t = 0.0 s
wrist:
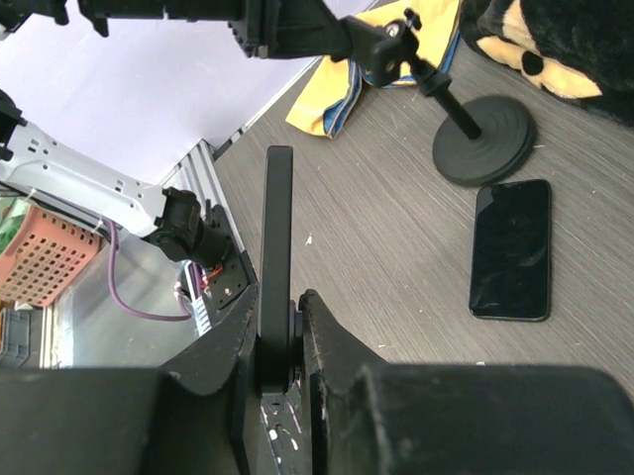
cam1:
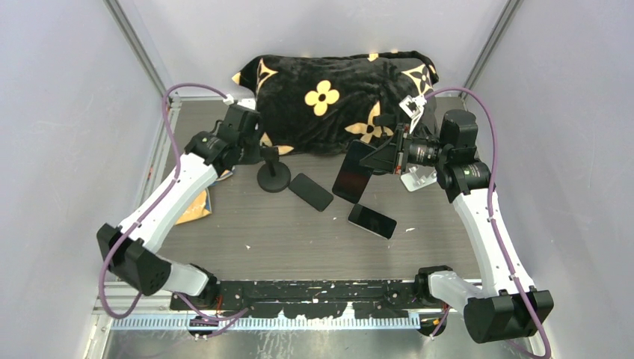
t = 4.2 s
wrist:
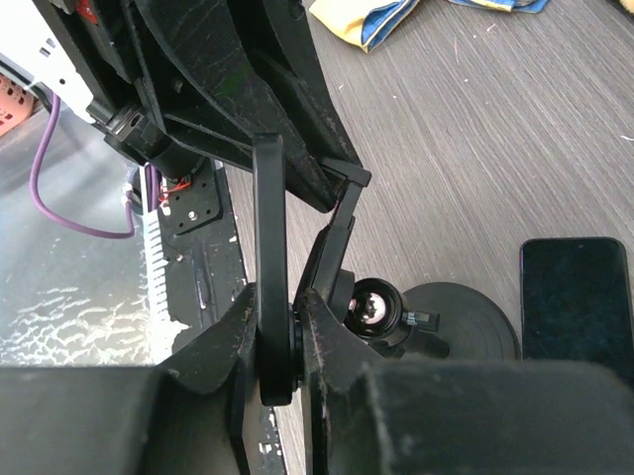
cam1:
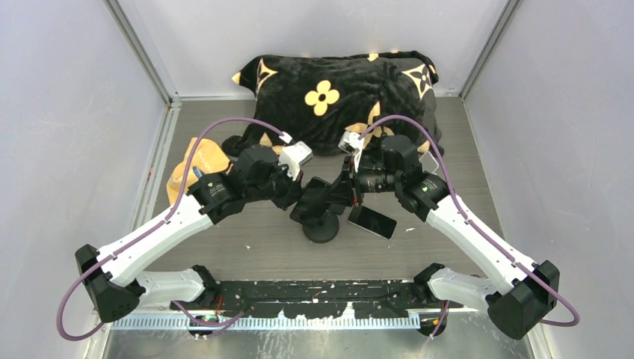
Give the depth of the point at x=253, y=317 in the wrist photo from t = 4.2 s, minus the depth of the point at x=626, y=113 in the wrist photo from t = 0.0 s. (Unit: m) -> -0.301 meters
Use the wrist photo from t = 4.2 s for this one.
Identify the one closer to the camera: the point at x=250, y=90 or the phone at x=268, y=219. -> the phone at x=268, y=219
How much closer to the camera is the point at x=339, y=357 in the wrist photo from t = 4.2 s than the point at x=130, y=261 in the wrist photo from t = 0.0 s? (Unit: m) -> 0.783 meters
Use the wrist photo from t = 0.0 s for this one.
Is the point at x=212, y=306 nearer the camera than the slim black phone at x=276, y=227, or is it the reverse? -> the slim black phone at x=276, y=227
